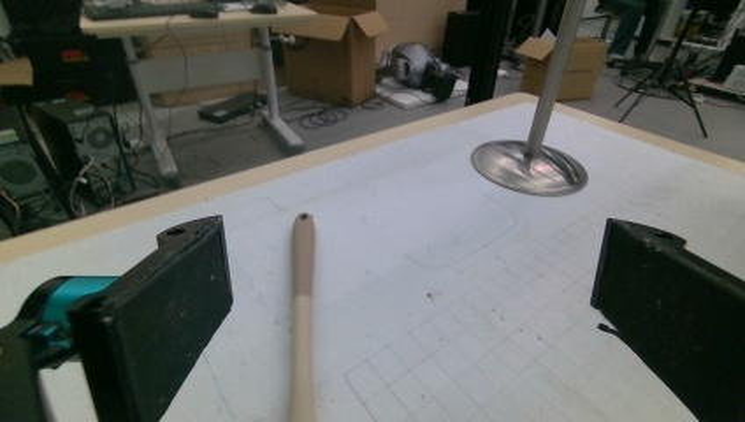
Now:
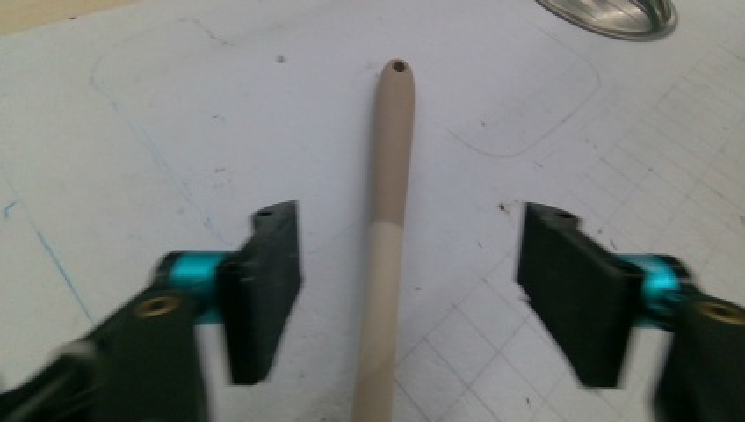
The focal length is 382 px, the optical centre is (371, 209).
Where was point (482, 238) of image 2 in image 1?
[412, 311]
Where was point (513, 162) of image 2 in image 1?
[442, 270]
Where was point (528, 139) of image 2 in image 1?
[455, 258]
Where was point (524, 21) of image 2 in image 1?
[470, 188]
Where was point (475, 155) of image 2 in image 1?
[418, 267]
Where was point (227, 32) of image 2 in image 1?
[283, 203]
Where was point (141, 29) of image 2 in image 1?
[238, 204]
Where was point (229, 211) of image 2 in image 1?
[271, 293]
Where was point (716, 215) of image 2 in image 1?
[583, 302]
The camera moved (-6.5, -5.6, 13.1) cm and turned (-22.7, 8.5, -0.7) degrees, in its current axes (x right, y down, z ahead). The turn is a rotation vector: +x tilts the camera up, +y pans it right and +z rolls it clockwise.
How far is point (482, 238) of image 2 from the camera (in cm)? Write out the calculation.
Same point in image 1: (412, 311)
Lens distortion: small
Corrected for the turn = (412, 311) rotated by (22.7, -8.5, 0.7) degrees = (354, 157)
Shift in x = 354 − 482 = -128 px
Pixels from centre = 354 − 371 = -17 px
Depth = (focal length × move right − pixels from centre × move ahead) / shift = (382 × (-6.5) − (-17) × 13.1) / (-128) = (-2483 − (-222.7)) / (-128) = -2260.3 / (-128) = 17.7 cm
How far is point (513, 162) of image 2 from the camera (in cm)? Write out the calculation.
Same point in image 1: (442, 270)
Lens distortion: small
Corrected for the turn = (442, 270) rotated by (22.7, -8.5, 0.7) degrees = (385, 117)
Shift in x = 385 − 513 = -128 px
Pixels from centre = 385 − 371 = 14 px
Depth = (focal length × move right − pixels from centre × move ahead) / shift = (382 × (-6.5) − 14 × 13.1) / (-128) = (-2483 − 183.4) / (-128) = -2666.4 / (-128) = 20.8 cm
